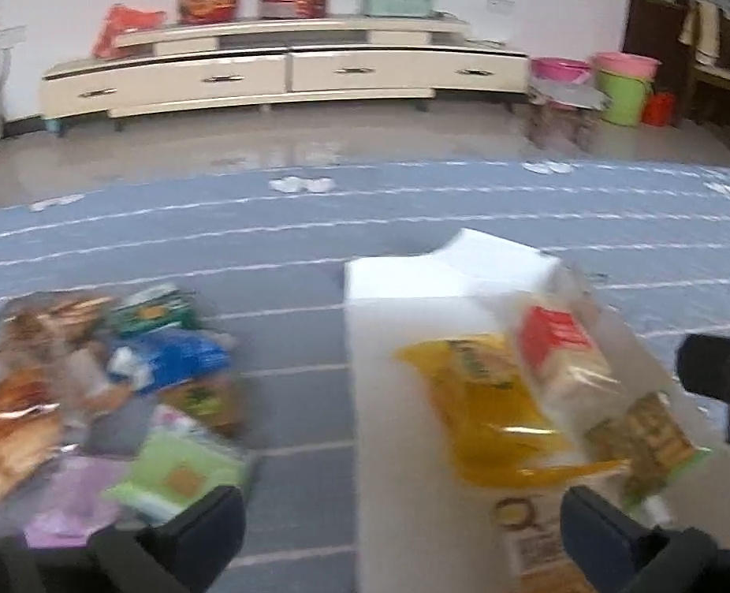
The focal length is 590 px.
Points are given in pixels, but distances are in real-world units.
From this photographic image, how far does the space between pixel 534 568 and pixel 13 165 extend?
101.45 inches

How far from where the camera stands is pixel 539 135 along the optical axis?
235.0cm

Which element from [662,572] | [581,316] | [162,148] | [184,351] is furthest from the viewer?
[162,148]

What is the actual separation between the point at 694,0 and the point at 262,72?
2423 mm

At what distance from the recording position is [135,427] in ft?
1.04

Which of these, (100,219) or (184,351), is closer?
(184,351)

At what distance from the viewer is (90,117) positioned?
2.52 m

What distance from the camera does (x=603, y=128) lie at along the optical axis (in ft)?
8.64

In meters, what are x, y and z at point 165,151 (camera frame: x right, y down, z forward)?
(-0.785, -0.585, 2.209)

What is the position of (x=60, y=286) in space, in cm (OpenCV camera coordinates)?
(-25.1, -1.4, 44.3)

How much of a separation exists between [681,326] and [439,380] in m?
0.23

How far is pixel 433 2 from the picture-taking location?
255.3cm

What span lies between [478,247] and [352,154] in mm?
1800

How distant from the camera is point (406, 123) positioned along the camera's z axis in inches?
98.94

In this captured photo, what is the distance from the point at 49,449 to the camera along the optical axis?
270mm

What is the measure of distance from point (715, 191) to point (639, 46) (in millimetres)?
2672

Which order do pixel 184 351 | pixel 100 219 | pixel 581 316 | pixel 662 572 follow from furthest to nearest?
pixel 100 219, pixel 581 316, pixel 184 351, pixel 662 572

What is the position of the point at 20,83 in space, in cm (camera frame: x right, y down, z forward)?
(-165.8, -106.4, 237.3)

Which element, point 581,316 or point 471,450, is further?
point 581,316

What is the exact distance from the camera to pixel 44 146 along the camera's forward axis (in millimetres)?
2324

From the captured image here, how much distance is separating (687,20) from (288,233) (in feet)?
10.60

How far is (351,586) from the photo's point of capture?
0.775 feet
